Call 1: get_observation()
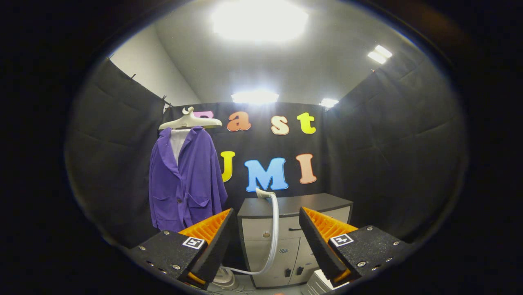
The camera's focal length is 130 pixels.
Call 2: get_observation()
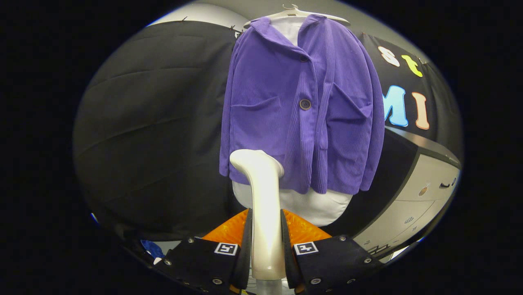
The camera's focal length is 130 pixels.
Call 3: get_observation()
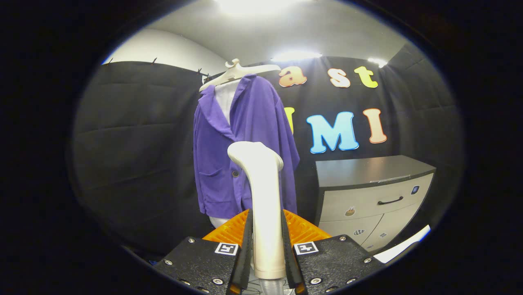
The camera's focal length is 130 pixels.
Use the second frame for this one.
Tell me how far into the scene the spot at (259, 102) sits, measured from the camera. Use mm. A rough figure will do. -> 276
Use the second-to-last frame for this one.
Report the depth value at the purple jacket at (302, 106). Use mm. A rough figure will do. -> 223
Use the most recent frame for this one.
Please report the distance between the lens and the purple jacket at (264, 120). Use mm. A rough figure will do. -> 397
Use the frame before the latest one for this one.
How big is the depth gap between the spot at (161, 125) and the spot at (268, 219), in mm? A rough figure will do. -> 458
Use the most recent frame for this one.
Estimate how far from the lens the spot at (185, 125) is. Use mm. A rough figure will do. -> 949
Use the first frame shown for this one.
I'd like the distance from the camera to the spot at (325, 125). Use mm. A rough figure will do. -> 1161
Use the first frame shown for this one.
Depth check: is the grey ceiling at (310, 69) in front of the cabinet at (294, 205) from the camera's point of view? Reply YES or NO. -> NO
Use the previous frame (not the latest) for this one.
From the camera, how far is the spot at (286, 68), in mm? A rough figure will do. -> 226
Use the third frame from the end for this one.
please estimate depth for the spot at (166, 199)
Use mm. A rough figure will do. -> 447
